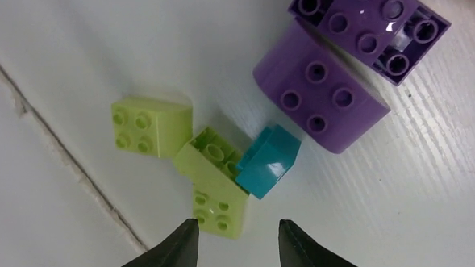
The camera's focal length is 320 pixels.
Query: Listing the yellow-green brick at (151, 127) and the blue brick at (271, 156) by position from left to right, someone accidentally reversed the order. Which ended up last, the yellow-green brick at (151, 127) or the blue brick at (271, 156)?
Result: The yellow-green brick
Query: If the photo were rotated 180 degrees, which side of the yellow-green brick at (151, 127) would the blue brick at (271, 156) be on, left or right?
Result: Left
